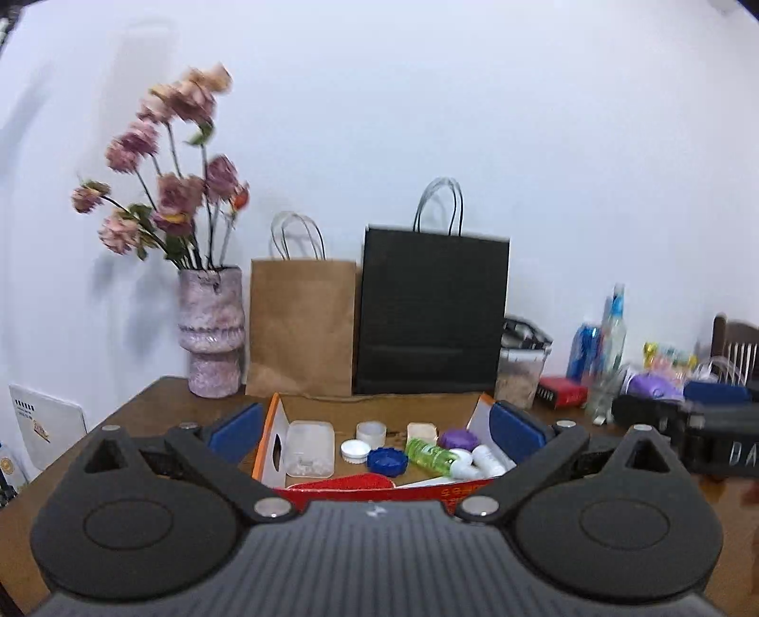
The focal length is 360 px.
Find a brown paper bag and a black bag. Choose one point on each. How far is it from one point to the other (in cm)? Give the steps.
Brown paper bag: pixel (301, 301), depth ≈ 62.7 cm
Black bag: pixel (433, 292), depth ≈ 58.7 cm
Difference in the image plane ≈ 22.9 cm
Depth difference = 62.7 − 58.7 = 4.0 cm
Total distance = √(difference in the image plane² + depth difference²) = √(22.9² + 4.0²) = 23.2 cm
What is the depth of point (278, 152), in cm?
62.8
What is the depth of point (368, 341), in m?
0.596
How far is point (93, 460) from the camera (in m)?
0.064
